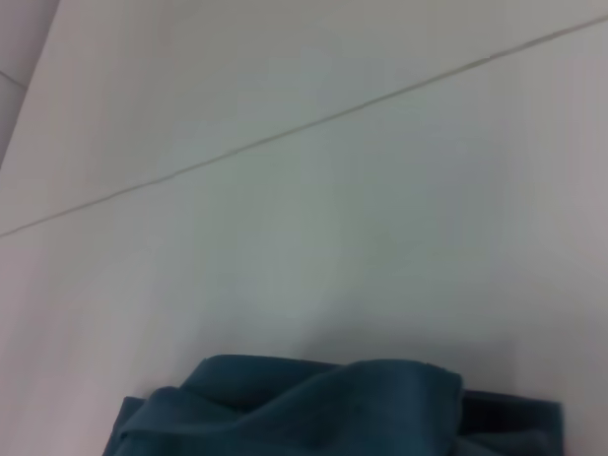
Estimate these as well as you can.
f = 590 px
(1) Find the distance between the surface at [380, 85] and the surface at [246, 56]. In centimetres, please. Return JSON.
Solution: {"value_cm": 14.2}
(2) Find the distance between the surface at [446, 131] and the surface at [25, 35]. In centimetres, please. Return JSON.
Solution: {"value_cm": 63.5}
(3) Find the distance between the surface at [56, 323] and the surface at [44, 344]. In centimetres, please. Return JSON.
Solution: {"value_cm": 1.8}
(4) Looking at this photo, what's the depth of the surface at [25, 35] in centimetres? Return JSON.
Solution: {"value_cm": 74.5}
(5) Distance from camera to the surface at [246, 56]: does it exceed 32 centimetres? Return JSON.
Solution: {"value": true}
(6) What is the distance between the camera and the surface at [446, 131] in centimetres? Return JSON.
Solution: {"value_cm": 30.2}
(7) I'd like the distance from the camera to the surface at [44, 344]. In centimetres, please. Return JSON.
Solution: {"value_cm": 46.2}
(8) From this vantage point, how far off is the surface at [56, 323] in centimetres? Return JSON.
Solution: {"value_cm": 46.4}
